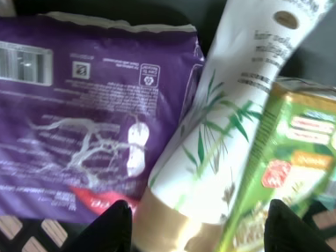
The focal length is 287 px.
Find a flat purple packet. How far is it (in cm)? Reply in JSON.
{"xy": [78, 114], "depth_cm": 15.2}
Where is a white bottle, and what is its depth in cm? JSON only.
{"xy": [238, 105], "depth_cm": 12.6}
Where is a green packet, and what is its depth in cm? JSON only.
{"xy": [308, 156], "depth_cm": 14.9}
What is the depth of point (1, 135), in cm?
15.7
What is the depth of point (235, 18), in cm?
13.6
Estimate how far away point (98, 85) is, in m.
0.15
